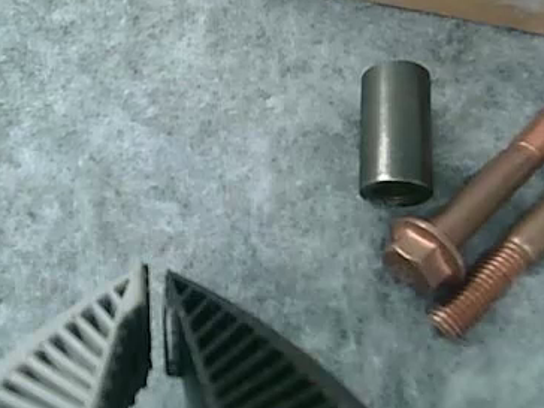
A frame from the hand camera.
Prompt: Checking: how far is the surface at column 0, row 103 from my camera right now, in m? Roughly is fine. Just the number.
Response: 0.18

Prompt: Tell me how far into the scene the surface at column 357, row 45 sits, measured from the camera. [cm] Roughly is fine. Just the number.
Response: 19

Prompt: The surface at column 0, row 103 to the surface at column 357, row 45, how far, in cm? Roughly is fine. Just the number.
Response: 10

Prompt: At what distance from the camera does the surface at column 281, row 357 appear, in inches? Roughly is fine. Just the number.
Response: 4

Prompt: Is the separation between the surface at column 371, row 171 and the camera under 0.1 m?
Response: nope

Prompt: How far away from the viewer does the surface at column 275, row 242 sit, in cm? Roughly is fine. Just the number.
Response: 17

